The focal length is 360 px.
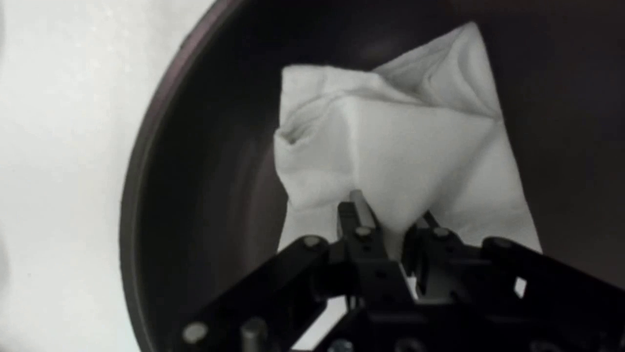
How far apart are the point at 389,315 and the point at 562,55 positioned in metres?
0.148

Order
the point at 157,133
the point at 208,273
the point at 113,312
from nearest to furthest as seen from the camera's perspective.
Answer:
the point at 157,133, the point at 208,273, the point at 113,312

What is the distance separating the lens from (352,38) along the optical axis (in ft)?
0.537

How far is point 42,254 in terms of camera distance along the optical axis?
0.224 m

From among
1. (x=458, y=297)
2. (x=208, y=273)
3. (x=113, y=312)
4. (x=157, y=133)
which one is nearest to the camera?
(x=458, y=297)

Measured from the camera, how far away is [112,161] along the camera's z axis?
7.82 inches

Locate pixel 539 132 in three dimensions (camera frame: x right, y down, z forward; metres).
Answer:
(0.108, -0.021, 0.172)

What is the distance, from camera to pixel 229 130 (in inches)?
6.78

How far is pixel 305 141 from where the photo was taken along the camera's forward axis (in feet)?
0.522

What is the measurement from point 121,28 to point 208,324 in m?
0.156

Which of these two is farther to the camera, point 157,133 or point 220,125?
point 220,125

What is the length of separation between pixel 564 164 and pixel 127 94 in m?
0.222

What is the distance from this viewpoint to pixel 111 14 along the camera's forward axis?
0.173 meters

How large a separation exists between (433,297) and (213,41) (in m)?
0.120

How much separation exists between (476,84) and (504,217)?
2.36 inches

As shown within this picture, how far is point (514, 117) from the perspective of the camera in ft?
0.561

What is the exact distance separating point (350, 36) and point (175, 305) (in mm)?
156

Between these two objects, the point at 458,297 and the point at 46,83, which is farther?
the point at 46,83

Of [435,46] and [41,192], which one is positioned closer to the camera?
[435,46]

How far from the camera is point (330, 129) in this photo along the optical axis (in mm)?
156

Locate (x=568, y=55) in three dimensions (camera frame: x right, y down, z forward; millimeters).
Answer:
(113, -54, 159)

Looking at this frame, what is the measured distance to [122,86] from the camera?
0.605ft

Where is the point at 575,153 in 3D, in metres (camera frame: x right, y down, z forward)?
(0.126, -0.012, 0.173)
